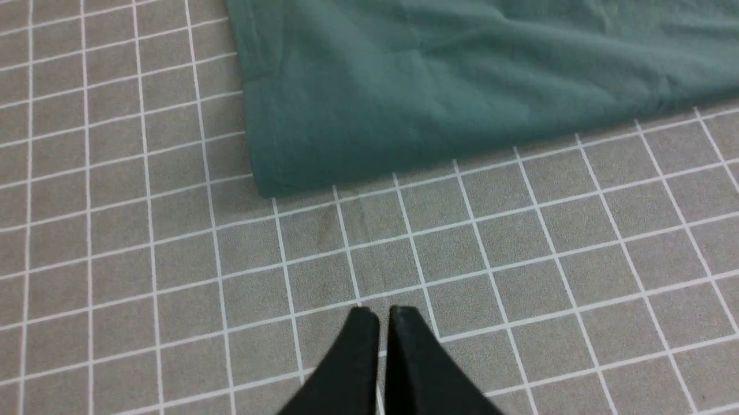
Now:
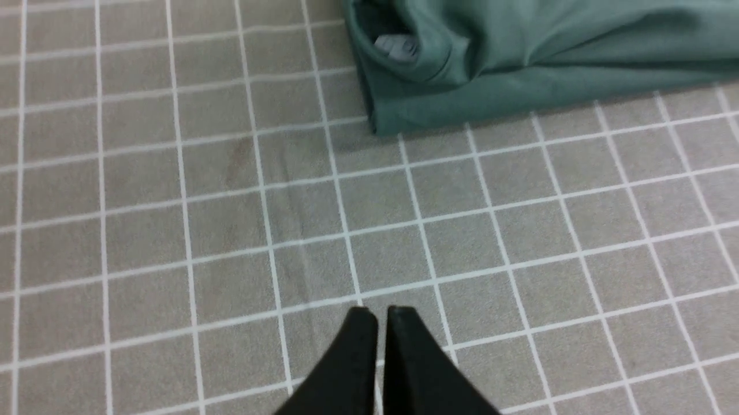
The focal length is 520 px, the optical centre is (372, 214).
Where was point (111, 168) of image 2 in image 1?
[223, 240]
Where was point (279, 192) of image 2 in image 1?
[362, 251]
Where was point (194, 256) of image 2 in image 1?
[296, 310]
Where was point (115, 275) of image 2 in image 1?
[233, 329]
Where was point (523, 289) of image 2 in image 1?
[591, 329]
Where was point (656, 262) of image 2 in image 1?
[719, 298]
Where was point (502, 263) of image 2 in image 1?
[570, 306]
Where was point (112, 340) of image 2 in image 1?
[235, 386]
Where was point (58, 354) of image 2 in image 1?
[193, 400]
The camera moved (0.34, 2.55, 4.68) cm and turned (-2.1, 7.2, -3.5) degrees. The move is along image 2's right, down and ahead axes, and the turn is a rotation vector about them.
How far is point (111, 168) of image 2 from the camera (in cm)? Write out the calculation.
Match in image 1: (223, 240)
Lens distortion: small
Corrected for the turn = (223, 240) rotated by (2.1, -7.2, 3.5) degrees = (149, 210)
Shift in y = 210 − 168 = 42 px
Pixels from centre = 210 − 214 = -4 px
Depth = (focal length × move down − pixels from centre × move ahead) / shift = (520 × 2.55 − (-4) × 4.68) / 42 = (1326 − (-18.72)) / 42 = 1344.72 / 42 = 32.0 cm
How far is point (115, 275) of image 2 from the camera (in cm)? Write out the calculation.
Match in image 1: (233, 329)
Lens distortion: small
Corrected for the turn = (233, 329) rotated by (2.1, -7.2, 3.5) degrees = (155, 303)
Shift in x = 155 − 115 = 40 px
Pixels from centre = 155 − 372 = -217 px
Depth = (focal length × move right − pixels from centre × move ahead) / shift = (520 × 0.34 − (-217) × 4.68) / 40 = (176.8 − (-1015.56)) / 40 = 1192.36 / 40 = 29.8 cm
